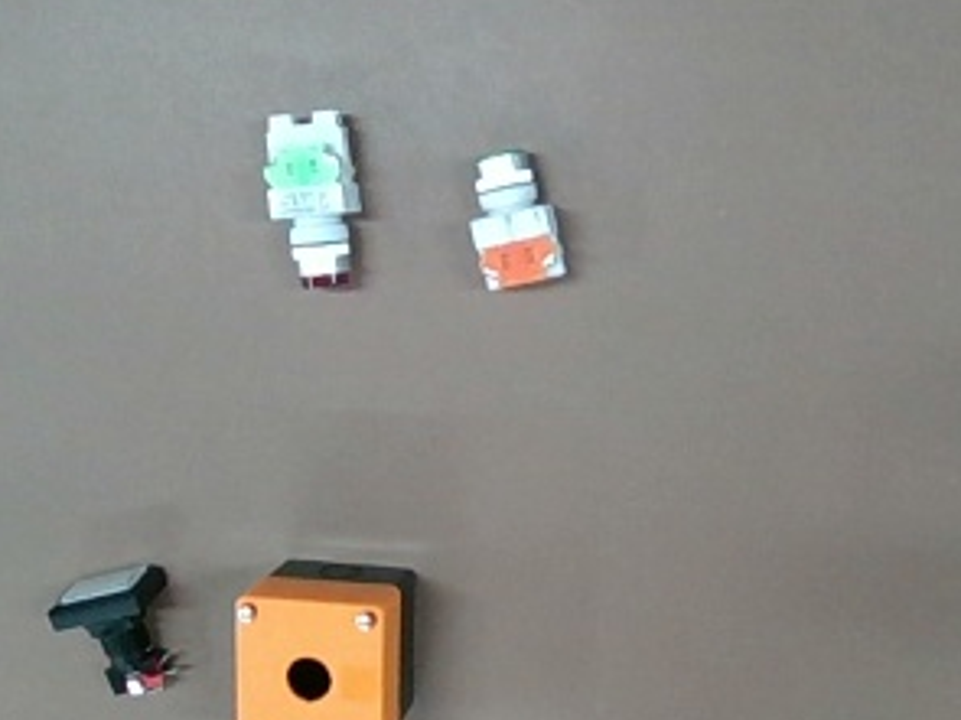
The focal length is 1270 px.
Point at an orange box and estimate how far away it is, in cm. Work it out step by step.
Pixel: (320, 627)
Opposite edges: (240, 656), (413, 662)
Apparent size = √((413 - 240)² + (662 - 656)²) = 173 px
Physical size ≈ 8.3 cm
Depth = focal length · physical size / apparent size = 1270 · 8.3 / 173 = 60.9 cm
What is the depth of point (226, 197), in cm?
62.7
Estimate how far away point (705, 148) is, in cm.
60.5
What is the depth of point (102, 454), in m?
0.65
